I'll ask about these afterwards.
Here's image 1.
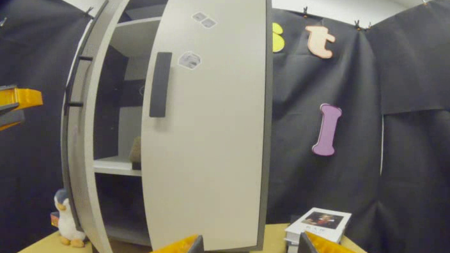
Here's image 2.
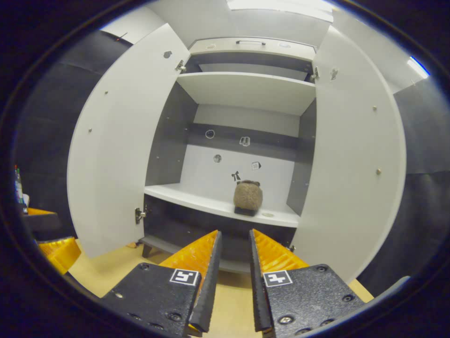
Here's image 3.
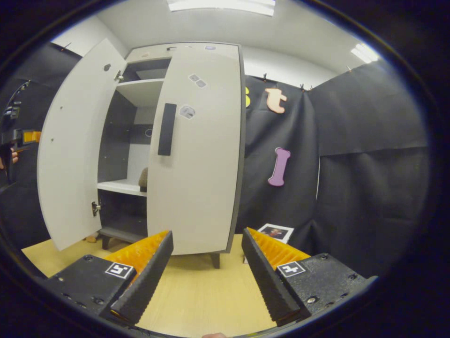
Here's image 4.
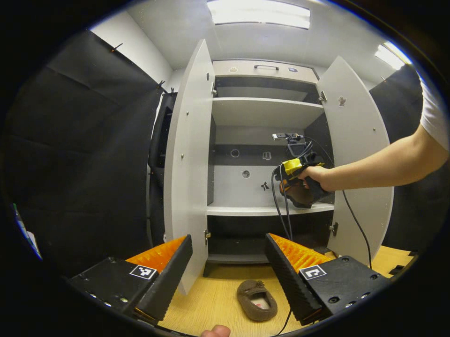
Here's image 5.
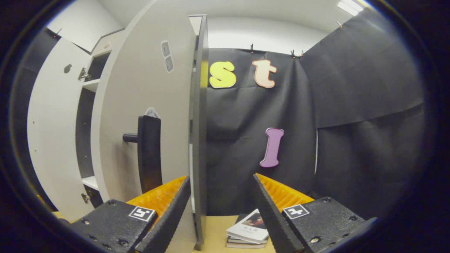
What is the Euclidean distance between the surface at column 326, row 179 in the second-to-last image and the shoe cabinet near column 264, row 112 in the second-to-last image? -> ~0.460m
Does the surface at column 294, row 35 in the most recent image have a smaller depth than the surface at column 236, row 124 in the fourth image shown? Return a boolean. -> False
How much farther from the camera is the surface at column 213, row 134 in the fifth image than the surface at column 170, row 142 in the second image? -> 0.328m
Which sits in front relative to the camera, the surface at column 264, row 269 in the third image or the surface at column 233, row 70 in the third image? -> The surface at column 264, row 269 in the third image
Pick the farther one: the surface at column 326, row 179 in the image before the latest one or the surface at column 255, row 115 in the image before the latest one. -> The surface at column 255, row 115 in the image before the latest one
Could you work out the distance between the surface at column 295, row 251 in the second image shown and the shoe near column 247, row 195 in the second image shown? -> ~0.210m
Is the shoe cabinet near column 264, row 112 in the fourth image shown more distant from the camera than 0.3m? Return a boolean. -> True
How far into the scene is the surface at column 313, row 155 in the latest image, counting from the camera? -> ~0.838m
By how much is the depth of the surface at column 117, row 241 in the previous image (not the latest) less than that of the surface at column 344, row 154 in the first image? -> 0.296m
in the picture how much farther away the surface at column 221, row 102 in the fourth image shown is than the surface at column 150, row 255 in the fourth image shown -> ~0.450m
